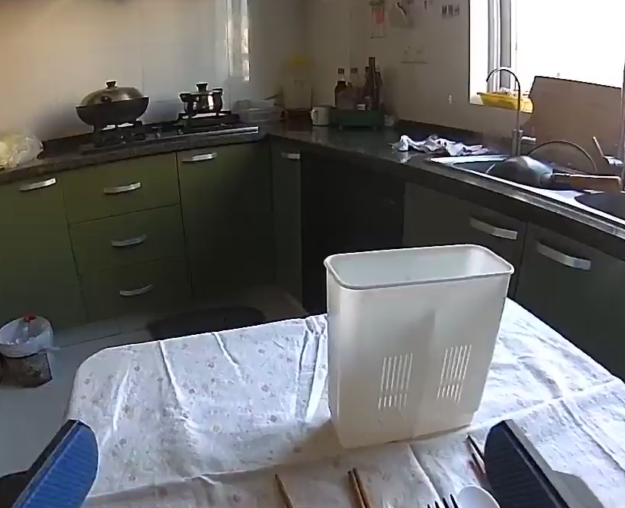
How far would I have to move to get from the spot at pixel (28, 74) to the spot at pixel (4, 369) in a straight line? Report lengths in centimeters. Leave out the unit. 137.8
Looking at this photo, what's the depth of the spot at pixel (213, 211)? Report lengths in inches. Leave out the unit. 77.1
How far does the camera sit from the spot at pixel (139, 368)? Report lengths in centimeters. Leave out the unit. 49.6
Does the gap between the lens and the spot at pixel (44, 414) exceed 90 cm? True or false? true
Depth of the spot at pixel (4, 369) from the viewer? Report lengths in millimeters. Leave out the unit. 1564
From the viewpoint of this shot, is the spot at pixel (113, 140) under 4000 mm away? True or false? true
